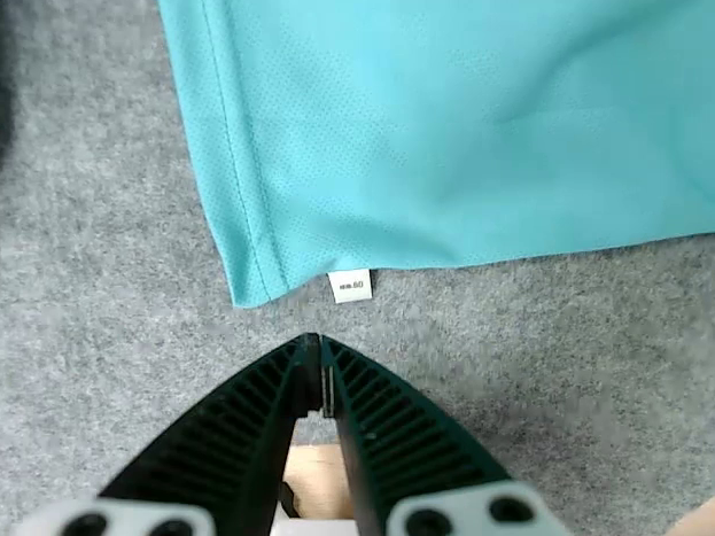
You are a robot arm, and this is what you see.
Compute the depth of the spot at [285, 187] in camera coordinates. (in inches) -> 6.8 inches
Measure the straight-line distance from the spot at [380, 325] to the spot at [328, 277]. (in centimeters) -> 2.8 centimeters
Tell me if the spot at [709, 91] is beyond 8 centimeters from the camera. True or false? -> True
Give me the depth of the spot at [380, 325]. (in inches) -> 7.8 inches
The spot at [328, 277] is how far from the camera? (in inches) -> 7.5 inches
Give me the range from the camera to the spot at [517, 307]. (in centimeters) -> 19.7 centimeters
